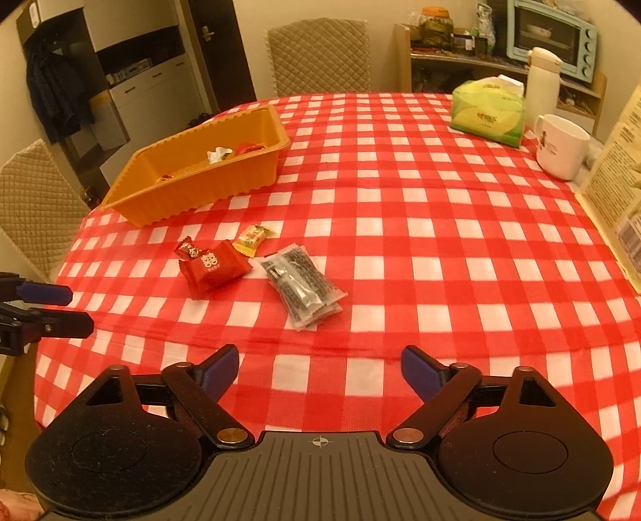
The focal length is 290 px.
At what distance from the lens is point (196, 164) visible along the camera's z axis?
488 millimetres

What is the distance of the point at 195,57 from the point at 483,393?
138.25 inches

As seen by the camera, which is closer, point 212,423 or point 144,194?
point 212,423

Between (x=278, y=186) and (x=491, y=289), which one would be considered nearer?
(x=491, y=289)

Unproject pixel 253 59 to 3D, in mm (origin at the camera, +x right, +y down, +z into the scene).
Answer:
(-334, -1104, 1201)

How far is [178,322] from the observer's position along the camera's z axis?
0.880 feet

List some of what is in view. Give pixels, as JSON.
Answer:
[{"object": "dark clear-wrapped snack pack", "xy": [303, 283]}]

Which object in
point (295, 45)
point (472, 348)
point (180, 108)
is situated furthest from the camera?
point (180, 108)

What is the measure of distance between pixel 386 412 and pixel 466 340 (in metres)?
0.086

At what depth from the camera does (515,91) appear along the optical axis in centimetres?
35.4

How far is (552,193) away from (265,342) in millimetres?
419

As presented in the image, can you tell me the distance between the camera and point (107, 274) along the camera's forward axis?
1.109 ft

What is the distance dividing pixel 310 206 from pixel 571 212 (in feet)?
1.166

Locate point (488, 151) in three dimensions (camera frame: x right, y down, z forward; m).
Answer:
(0.273, -0.205, 0.400)

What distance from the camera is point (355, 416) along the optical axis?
0.640 ft

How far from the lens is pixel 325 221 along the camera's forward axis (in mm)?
331

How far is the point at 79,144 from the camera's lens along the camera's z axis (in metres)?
1.704

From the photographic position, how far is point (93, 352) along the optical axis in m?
0.257
